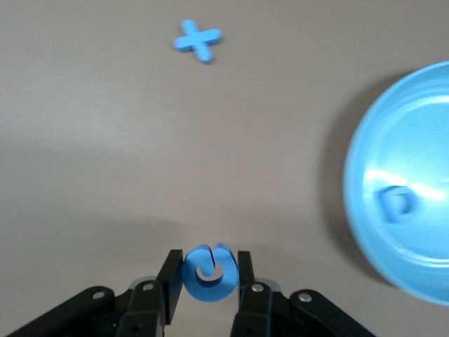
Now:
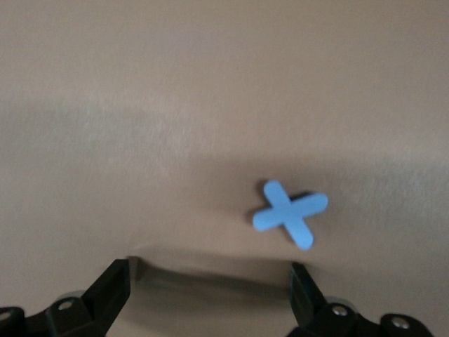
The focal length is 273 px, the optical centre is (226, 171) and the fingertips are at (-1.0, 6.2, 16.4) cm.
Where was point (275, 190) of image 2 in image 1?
[189, 24]
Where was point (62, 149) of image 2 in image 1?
out of view
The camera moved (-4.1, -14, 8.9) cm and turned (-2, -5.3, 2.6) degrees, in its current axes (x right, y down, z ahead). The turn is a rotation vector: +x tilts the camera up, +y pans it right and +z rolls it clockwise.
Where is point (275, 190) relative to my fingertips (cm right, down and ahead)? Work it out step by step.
Match in image 1: (189, 24)
Lens distortion: small
With the camera's turn undone = (189, 24) rotated by (2, 5.3, -2.6) degrees = (207, 14)
Parallax in y = 14 - 190 = -176 px
Pixels from centre = 14 - 171 = -157 px
Depth = (focal length * move down - pixels from centre * move ahead) / parallax = (273 * (-14) - (-157) * 8.9) / (-176) = (-3822 - (-1397.3)) / (-176) = -2424.7 / (-176) = 13.8 cm
Right of the camera = (x - centre x) * depth / focal length = (275 - 226) * 13.8 / 273 = 2.5 cm
Down from the camera = (y - centre y) * depth / focal length = (190 - 171) * 13.8 / 273 = 1.0 cm
From the fingertips = (right, down, depth) - fingertips = (2.5, 1.0, 13.8) - (-1.0, 6.2, 16.4) = (3.5, -5.2, -2.6) cm
Between the fingers? no
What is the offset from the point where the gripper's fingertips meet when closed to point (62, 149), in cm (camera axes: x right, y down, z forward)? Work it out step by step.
Match in image 1: out of view, so can't triangulate
Estimated depth: about 14.9 cm
Right of the camera = (x - centre x) * depth / focal length = (62 - 226) * 14.9 / 273 = -9.0 cm
Down from the camera = (y - centre y) * depth / focal length = (149 - 171) * 14.9 / 273 = -1.2 cm
From the fingertips = (right, down, depth) - fingertips = (-9.0, -1.2, 14.9) - (-1.0, 6.2, 16.4) = (-8.0, -7.4, -1.5) cm
Between the fingers? no
